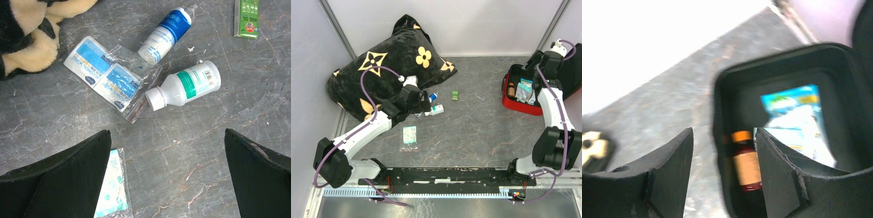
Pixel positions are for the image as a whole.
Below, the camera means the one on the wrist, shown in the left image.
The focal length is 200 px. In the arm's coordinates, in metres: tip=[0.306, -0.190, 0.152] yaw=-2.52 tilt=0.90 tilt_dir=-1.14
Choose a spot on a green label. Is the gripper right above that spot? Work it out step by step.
Green label: pixel (185, 85)
Where the gripper would land: (144, 121)
Offset right in the image ≈ 0.046 m
Offset up in the image ≈ 0.049 m
Image right, in the arm's axes = (cos(yaw), sin(yaw)) = (cos(-2.52), sin(-2.52)) = (-0.813, -0.582)
Image up, in the arm's axes = (-sin(yaw), cos(yaw)) = (0.582, -0.813)
Move = offset right × image right + offset up × image up = 0.046 × (-0.813, -0.582) + 0.049 × (0.582, -0.813) = (-0.009, -0.067) m
Goal = tip + move = (0.306, -0.190) + (-0.009, -0.067) = (0.297, -0.257) m
Distance to move = √((-0.009)² + (-0.067)²) = 0.068 m
Lined up (within 0.02 m)? 0.068 ≥ 0.02, so no
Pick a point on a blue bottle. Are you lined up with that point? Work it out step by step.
Blue bottle: pixel (164, 35)
Where the gripper would land: (144, 121)
Offset right in the image ≈ 0.020 m
Offset up in the image ≈ 0.111 m
Image right, in the arm's axes = (cos(yaw), sin(yaw)) = (cos(-2.52), sin(-2.52)) = (-0.813, -0.582)
Image up, in the arm's axes = (-sin(yaw), cos(yaw)) = (0.582, -0.813)
Move = offset right × image right + offset up × image up = 0.020 × (-0.813, -0.582) + 0.111 × (0.582, -0.813) = (0.048, -0.102) m
Goal = tip + move = (0.306, -0.190) + (0.048, -0.102) = (0.354, -0.292) m
Distance to move = √(0.048² + (-0.102)²) = 0.113 m
Lined up (within 0.02 m)? 0.113 ≥ 0.02, so no
